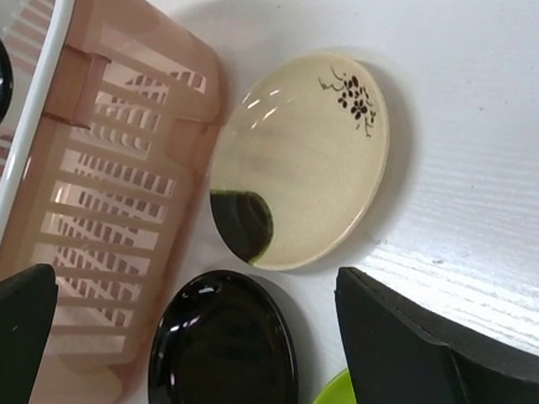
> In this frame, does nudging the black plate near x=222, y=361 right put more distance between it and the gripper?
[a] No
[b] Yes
b
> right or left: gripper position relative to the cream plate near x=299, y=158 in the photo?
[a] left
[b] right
a
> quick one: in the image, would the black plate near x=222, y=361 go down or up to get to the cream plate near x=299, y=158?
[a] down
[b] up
b
